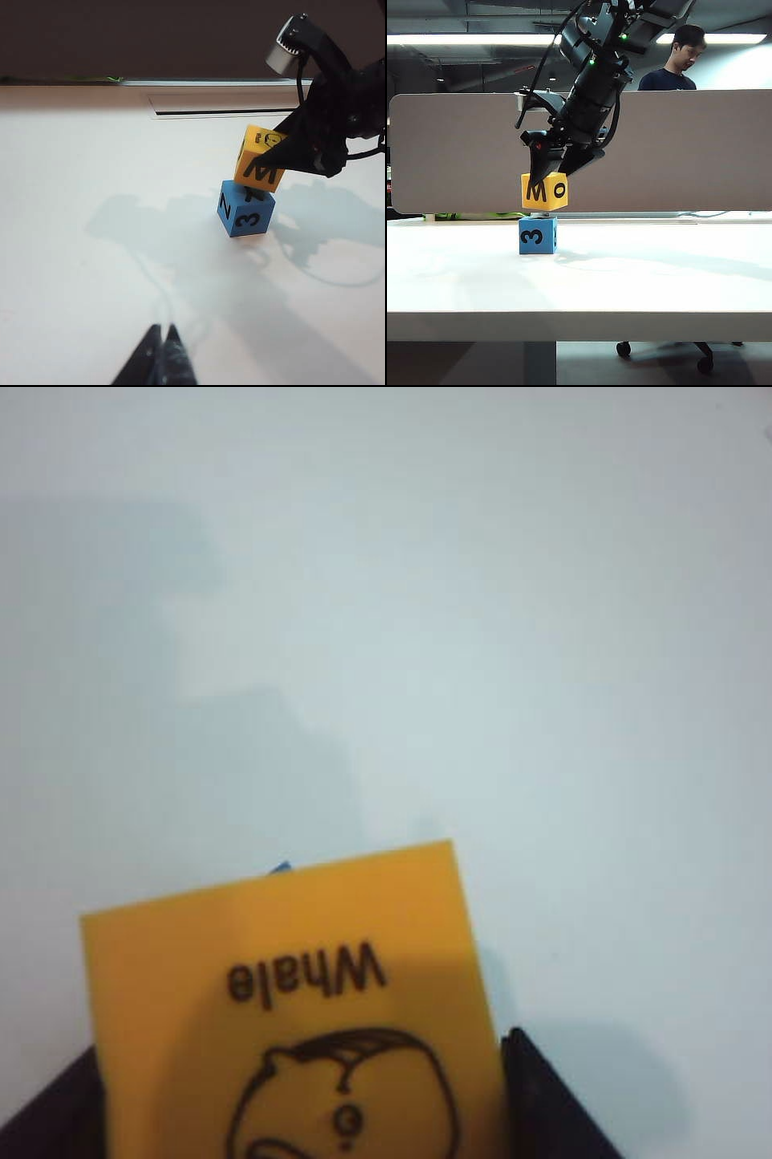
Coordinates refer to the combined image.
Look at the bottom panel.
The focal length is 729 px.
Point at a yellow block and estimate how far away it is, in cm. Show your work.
Position in the image: (295, 1006)
Edges: (98, 1049), (487, 998)
Span in the image = √((487 − 98)² + (1049 − 998)²) = 392 px
Actual span ≈ 4.9 cm
Distance = focal length × actual span / span in the image = 729 × 4.9 / 392 = 9.1 cm
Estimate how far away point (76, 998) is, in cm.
19.7
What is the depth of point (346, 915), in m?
0.097
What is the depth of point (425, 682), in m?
0.239
